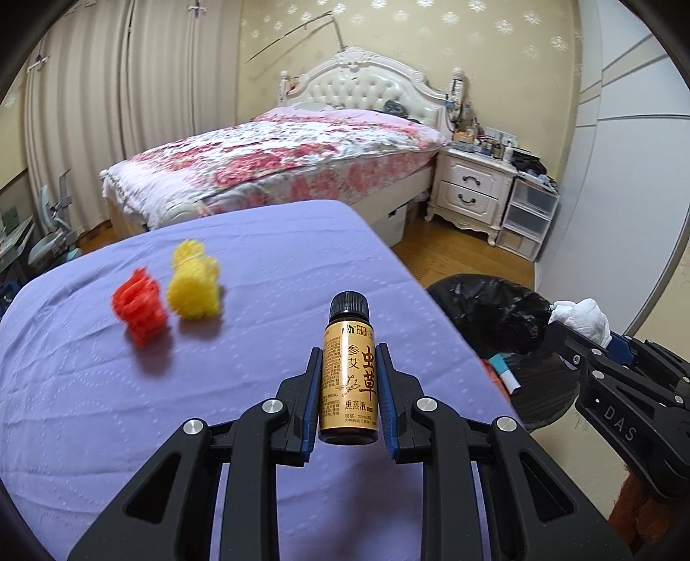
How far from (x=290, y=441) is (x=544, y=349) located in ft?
1.454

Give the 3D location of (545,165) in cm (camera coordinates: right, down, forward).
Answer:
(145.9, -92.0, 139.8)

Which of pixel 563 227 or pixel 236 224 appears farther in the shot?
pixel 563 227

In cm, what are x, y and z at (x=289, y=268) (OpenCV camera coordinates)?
(-6.2, -2.3, 27.2)

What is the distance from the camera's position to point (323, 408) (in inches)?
3.63

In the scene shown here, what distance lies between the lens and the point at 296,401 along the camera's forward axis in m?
0.081

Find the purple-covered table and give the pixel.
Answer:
(130,410)

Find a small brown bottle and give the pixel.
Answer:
(349, 376)

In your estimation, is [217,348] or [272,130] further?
[272,130]

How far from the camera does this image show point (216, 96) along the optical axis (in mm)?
2068

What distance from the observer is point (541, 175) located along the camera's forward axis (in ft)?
4.003

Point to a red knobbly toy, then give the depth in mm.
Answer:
[140,309], 156 mm

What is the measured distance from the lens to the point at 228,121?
94.82 inches

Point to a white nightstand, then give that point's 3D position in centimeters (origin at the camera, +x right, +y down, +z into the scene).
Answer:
(470, 190), at (78.9, -64.3, 150.0)

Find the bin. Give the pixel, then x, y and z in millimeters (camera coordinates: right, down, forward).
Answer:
(500, 319), at (257, 51, 394)

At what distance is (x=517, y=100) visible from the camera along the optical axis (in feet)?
4.122

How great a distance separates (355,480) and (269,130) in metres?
1.673

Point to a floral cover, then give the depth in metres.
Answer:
(276, 164), 0.653 metres

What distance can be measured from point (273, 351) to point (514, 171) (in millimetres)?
1727

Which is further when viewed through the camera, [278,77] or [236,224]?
[278,77]

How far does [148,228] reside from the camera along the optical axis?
449 millimetres

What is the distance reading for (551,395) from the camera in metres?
0.265

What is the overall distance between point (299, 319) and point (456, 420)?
16.9cm
